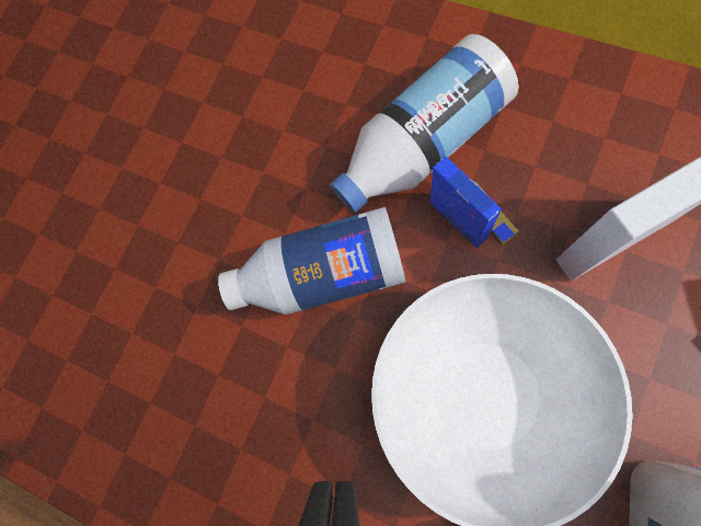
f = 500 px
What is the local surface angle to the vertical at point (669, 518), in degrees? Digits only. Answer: 0
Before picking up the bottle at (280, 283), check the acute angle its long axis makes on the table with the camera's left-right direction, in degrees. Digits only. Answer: 14
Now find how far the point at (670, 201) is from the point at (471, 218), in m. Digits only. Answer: 0.122
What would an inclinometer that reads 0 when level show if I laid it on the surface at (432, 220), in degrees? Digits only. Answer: 0
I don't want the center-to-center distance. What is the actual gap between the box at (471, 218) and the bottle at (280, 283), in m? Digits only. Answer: 0.039
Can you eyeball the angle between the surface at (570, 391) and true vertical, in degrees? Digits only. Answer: 50
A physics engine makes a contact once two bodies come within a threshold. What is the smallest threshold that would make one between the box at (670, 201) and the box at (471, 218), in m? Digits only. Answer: 0.054
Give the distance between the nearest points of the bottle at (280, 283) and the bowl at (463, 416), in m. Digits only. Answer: 0.024
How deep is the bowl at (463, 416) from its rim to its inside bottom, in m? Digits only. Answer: 0.058
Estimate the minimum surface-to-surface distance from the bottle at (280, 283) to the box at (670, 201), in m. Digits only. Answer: 0.118
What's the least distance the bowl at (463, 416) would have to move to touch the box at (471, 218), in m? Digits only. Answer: 0.034
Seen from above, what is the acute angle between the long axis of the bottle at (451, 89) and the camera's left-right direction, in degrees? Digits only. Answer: 42
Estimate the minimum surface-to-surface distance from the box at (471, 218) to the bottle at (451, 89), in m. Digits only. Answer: 0.011
